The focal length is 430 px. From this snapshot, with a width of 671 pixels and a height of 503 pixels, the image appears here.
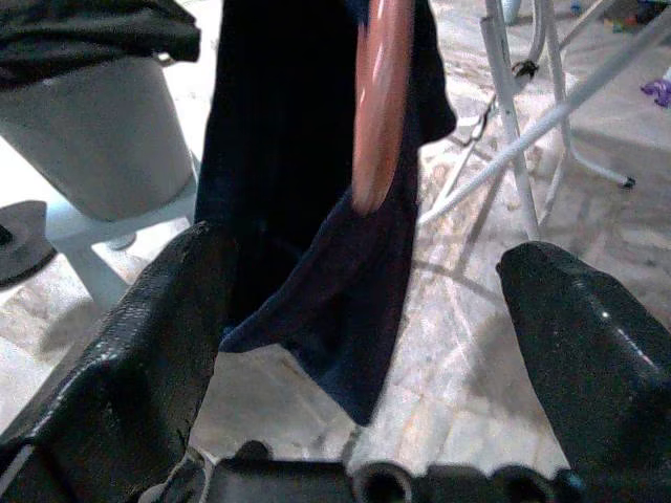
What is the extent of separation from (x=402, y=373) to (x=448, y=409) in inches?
4.23

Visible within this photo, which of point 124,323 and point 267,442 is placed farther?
point 267,442

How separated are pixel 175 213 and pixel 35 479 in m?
0.792

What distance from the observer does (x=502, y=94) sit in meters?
0.693

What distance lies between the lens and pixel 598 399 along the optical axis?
66 mm

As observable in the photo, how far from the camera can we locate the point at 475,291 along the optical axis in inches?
36.69

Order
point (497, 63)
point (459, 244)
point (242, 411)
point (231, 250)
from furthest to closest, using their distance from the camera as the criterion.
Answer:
point (459, 244), point (242, 411), point (497, 63), point (231, 250)

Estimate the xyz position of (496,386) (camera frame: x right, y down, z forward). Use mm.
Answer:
(311, 267, 811)

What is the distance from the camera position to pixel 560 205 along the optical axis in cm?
104.4

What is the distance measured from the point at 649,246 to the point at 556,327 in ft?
3.631

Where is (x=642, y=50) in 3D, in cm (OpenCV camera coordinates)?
(38.8, -24.9, 53.1)

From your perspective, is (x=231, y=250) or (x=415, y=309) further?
(x=415, y=309)

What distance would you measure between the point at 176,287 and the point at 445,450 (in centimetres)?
80.6

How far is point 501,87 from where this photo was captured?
68.6cm

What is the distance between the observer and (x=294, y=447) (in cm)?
78.1

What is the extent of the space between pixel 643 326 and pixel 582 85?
0.644 m

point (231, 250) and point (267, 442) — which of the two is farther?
point (267, 442)

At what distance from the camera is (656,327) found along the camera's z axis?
0.209 ft

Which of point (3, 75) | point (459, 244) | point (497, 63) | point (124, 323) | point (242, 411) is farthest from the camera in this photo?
point (459, 244)

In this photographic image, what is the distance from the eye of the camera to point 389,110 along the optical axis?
3.64 inches

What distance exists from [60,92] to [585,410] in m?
0.682

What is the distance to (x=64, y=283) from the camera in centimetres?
100.0

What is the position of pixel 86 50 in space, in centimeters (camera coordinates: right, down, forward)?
(-31.4, -24.9, 53.1)
